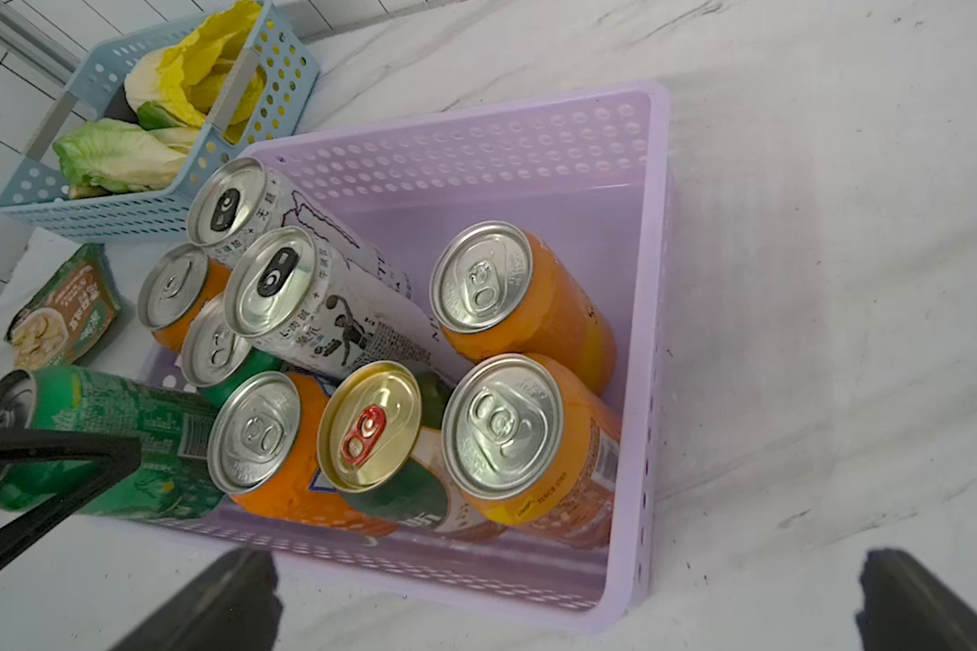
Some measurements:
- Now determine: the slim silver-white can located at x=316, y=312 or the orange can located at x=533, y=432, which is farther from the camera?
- The farther one is the slim silver-white can.
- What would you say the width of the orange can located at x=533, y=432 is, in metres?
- Looks like 0.074 metres.
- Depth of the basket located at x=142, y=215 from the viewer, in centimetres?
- That's 54.3 centimetres.
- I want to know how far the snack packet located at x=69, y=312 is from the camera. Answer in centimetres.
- 58.6 centimetres from the camera.
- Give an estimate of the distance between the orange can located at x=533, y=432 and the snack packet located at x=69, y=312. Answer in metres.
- ~0.580 metres
